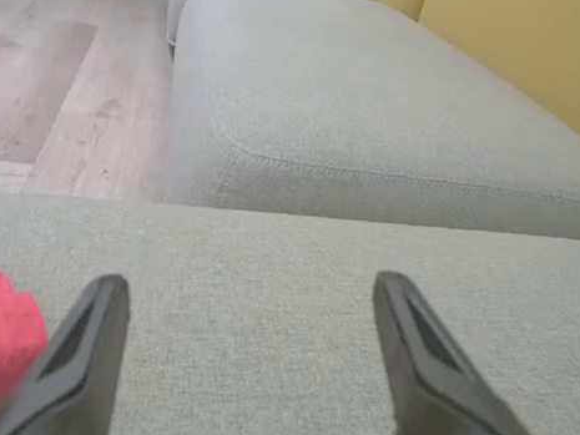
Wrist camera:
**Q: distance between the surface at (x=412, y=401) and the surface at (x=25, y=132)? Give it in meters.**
Approximately 1.367 m.

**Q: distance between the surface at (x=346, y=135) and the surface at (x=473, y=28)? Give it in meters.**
Approximately 0.808 m.

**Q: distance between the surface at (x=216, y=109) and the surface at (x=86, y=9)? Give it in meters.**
Approximately 1.901 m.

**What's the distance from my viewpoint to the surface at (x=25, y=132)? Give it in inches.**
Maybe 51.1 in.

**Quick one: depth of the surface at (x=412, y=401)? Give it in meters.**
The surface at (x=412, y=401) sits about 0.084 m away.

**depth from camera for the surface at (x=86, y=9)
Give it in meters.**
The camera is 2.338 m from the surface at (x=86, y=9).

